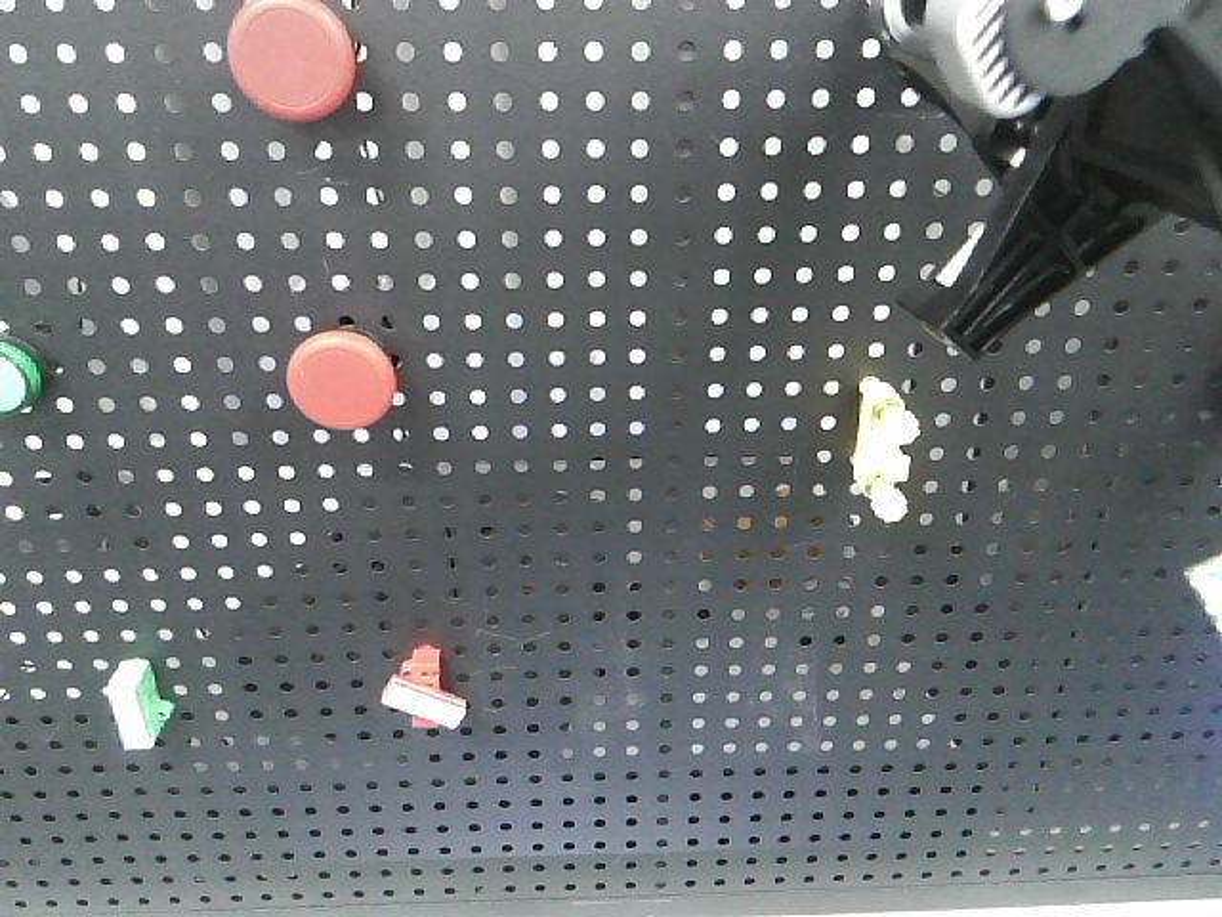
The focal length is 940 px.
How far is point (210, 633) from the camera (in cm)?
41.7
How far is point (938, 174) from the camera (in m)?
0.344
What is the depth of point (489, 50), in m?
0.319
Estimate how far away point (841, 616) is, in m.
0.428
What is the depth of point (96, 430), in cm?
37.1
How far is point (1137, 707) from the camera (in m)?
0.459
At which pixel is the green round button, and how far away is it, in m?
(21, 379), 0.345 m
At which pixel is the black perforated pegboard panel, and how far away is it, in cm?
(449, 447), 38.2 cm
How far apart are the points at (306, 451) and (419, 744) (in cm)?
16.0
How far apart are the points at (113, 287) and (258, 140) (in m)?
0.079
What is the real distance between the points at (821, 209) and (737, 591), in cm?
16.9
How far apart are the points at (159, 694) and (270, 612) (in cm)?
6.5
